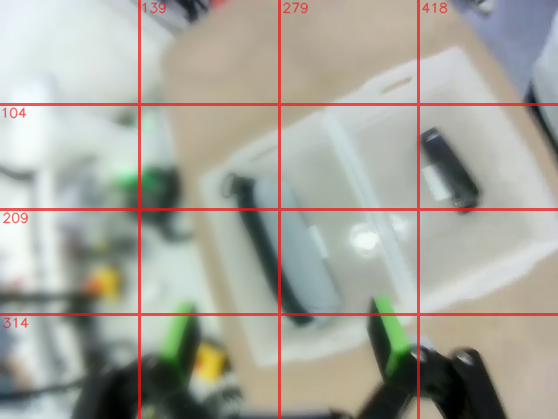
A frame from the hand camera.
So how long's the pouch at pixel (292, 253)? 215 mm
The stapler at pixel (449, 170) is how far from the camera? 351 mm
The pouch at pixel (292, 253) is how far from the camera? 438 mm
